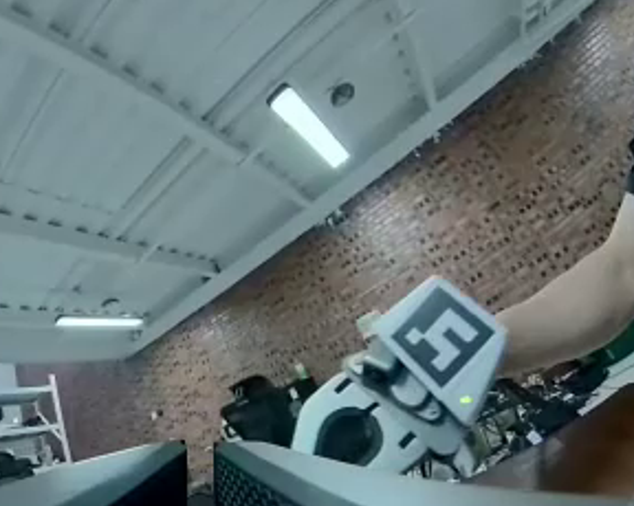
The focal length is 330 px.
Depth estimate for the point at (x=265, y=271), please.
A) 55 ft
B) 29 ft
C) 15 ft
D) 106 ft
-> C
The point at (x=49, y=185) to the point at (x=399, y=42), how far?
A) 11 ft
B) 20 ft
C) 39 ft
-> A
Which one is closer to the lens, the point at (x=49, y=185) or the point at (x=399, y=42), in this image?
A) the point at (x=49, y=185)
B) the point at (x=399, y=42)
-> A
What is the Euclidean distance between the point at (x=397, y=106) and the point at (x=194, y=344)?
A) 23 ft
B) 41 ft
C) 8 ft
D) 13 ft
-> D
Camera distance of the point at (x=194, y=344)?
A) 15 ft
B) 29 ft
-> A
